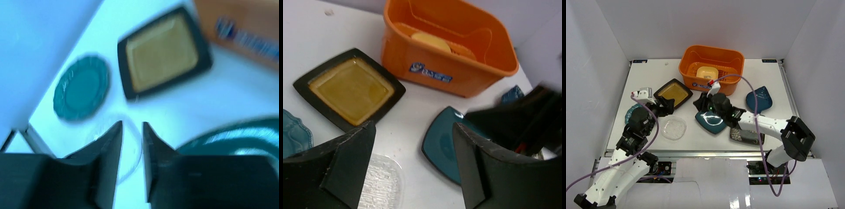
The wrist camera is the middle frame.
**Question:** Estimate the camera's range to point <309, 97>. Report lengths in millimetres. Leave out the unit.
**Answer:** 366

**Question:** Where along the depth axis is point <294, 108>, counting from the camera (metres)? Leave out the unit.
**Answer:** 0.36

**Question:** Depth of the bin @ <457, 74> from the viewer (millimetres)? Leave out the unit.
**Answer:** 446

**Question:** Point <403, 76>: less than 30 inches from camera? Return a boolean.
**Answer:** True

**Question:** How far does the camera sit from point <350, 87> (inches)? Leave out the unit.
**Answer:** 17

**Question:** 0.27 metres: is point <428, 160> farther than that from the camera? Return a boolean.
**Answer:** True

